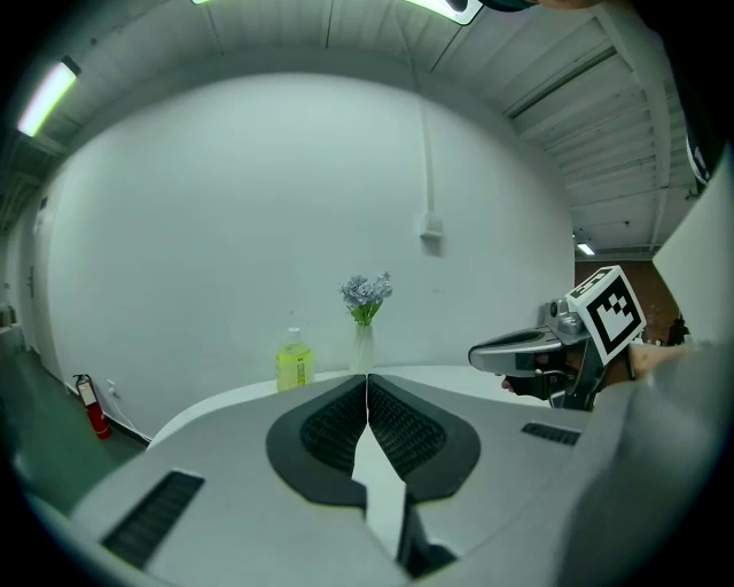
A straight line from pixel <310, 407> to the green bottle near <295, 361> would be 40 cm long.
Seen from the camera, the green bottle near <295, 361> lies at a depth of 41 cm.
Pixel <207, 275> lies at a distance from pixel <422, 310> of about 86 cm.
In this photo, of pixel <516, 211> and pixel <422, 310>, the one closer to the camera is pixel <422, 310>.
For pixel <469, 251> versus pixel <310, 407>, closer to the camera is pixel <310, 407>.
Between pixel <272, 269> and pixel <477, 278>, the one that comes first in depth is pixel <272, 269>.
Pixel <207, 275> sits 51 cm from the camera.
